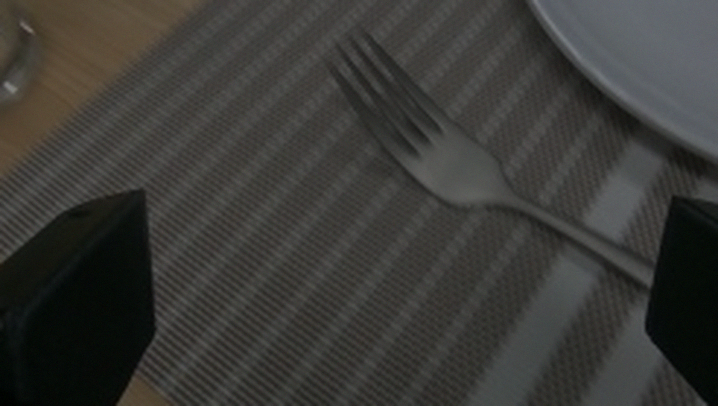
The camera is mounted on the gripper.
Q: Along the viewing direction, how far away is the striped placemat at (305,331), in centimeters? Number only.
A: 16.7
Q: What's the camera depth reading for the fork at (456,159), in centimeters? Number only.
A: 19.0
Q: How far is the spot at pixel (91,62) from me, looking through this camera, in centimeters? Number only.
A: 21.7
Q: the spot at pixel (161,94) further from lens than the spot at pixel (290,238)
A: yes
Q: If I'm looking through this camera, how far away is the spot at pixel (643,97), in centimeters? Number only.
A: 18.5
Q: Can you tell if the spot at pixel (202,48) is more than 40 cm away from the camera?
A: no
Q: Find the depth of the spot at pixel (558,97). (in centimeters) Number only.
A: 20.5
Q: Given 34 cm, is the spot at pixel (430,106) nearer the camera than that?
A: yes
